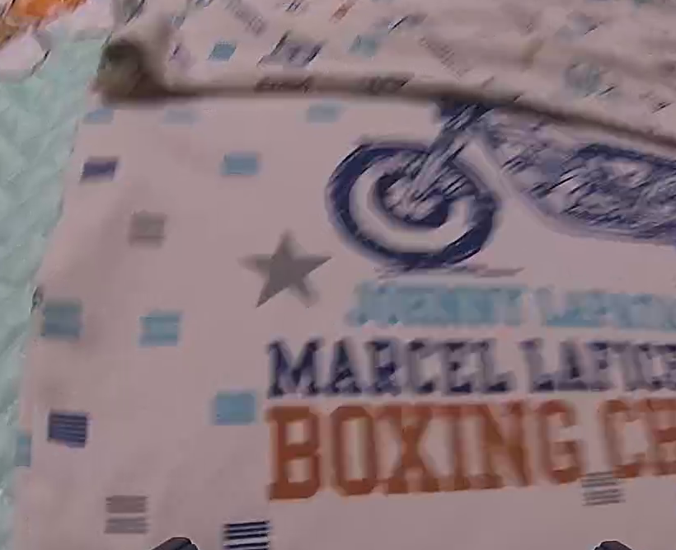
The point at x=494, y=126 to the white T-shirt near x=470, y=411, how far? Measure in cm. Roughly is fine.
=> 12 cm
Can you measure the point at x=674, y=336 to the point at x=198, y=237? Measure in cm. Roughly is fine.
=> 16 cm
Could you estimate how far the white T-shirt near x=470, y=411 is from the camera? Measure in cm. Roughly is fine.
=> 17 cm
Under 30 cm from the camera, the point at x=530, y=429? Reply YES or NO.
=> YES
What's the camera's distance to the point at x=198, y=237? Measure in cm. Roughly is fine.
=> 19 cm
